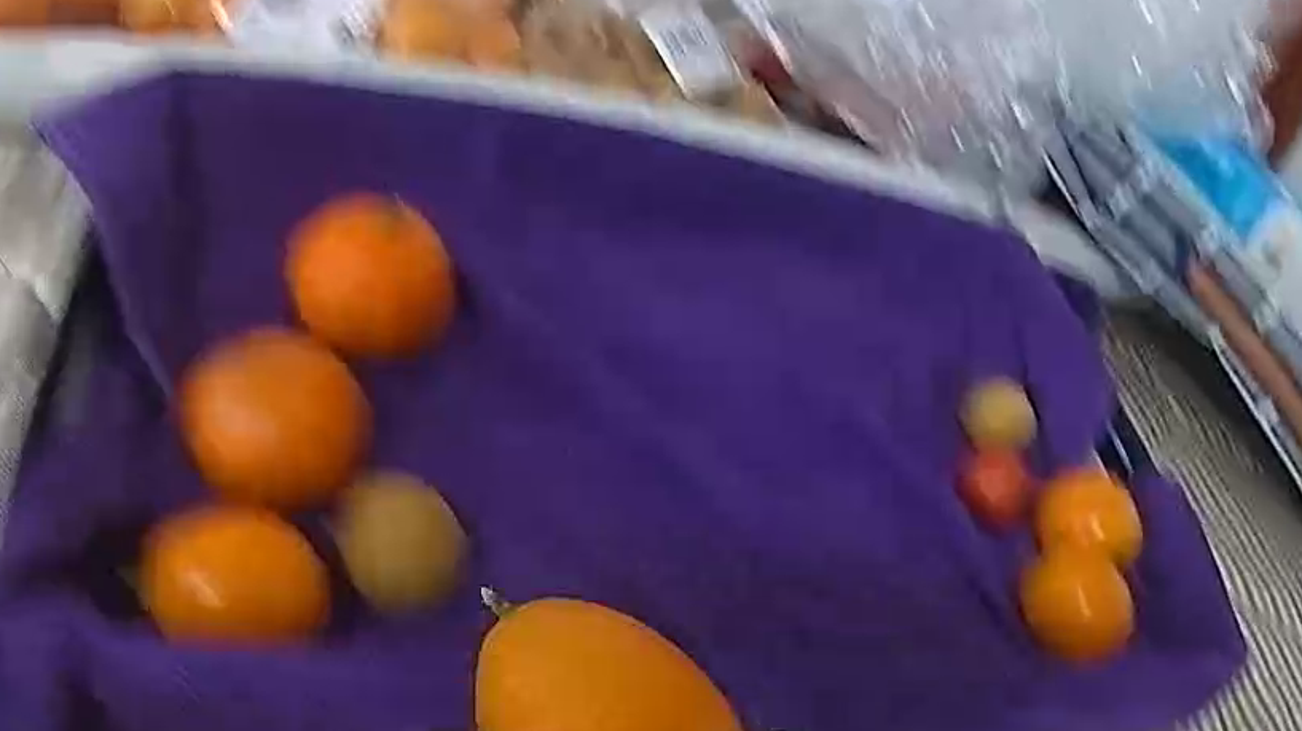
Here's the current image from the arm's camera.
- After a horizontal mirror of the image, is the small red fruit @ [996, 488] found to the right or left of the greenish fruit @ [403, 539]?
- Left.
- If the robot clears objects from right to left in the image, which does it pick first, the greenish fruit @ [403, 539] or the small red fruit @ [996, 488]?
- The small red fruit.
